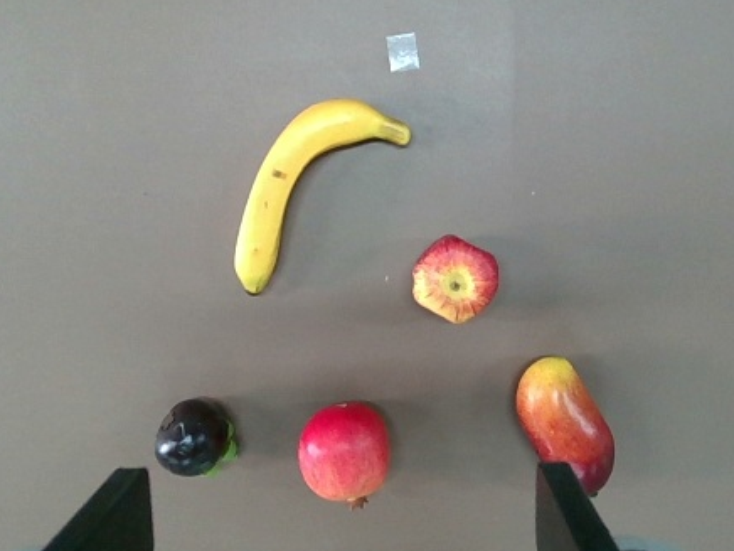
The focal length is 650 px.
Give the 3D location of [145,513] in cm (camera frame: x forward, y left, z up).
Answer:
(16.0, 5.2, -5.6)

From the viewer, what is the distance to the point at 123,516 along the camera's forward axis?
14.2 centimetres

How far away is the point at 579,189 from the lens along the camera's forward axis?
21.22 inches

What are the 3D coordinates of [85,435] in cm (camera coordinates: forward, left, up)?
(60.9, 25.6, -14.4)

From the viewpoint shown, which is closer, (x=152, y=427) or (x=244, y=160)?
(x=244, y=160)

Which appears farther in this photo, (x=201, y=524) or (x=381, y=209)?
(x=201, y=524)

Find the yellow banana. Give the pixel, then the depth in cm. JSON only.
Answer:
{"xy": [290, 184], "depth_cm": 52.5}

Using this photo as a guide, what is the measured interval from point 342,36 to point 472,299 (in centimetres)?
24.0

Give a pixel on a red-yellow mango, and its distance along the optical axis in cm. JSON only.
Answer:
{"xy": [566, 423], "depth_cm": 52.3}

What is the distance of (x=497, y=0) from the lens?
51.6 cm

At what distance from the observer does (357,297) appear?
1.867 ft

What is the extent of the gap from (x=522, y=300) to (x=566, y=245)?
0.197ft

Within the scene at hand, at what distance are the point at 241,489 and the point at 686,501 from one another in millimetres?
398

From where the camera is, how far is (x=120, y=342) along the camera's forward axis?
1.938 feet

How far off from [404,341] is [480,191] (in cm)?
14.5

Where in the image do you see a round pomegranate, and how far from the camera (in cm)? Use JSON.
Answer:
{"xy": [344, 452], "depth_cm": 52.8}

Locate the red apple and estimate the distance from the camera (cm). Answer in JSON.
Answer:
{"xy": [455, 277], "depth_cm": 50.1}

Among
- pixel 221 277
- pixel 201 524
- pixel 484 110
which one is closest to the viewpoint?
pixel 484 110

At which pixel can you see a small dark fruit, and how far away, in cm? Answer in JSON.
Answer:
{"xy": [194, 438], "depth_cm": 54.9}

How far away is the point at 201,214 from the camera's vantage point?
0.565 m

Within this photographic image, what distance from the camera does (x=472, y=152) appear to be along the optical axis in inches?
21.26

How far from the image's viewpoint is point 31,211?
574 millimetres
